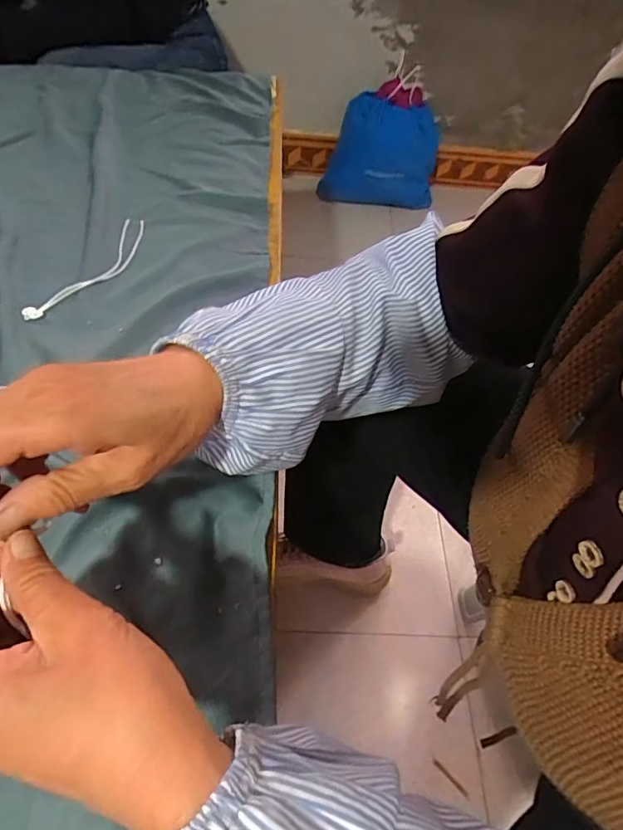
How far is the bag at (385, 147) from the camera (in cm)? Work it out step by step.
Endpoints: (402, 86), (402, 208)
Actual span ≈ 38.8 cm
Span in pixels = 208 - 86 = 122 px
Focal length ≈ 500 px
Distance = focal length * actual span / span in pixels = 500 * 38.8 / 122 = 159.0 cm
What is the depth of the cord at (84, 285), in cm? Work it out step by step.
Endpoints: (26, 321), (143, 220)
Actual span ≈ 16.4 cm
Span in pixels = sqrt((143 - 26)^2 + (321 - 220)^2) = 155 px
Distance = focal length * actual span / span in pixels = 500 * 16.4 / 155 = 52.9 cm
